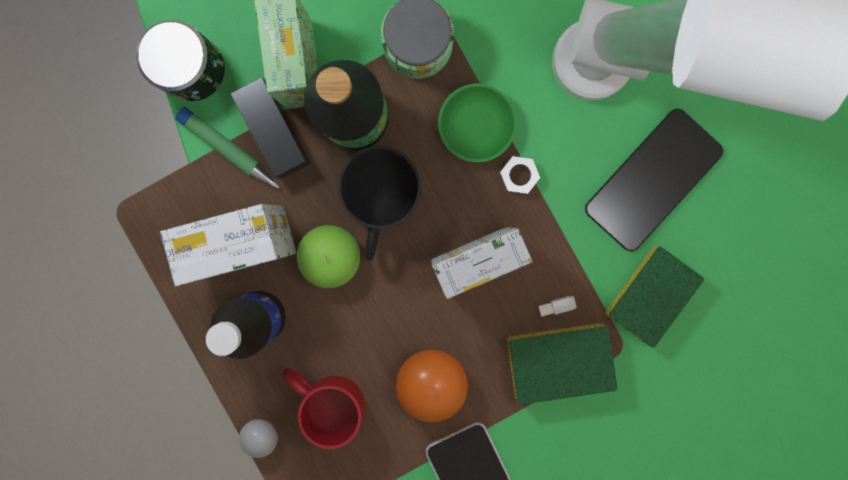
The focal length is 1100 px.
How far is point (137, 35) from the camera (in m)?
1.96
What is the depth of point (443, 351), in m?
1.25
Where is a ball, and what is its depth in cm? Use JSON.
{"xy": [258, 438], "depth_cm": 121.3}
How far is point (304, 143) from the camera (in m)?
1.25
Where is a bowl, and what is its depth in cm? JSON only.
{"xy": [477, 122], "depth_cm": 124.4}
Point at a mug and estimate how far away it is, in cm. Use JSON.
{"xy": [379, 190], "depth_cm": 124.6}
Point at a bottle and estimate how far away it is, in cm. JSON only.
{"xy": [245, 325], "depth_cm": 107.2}
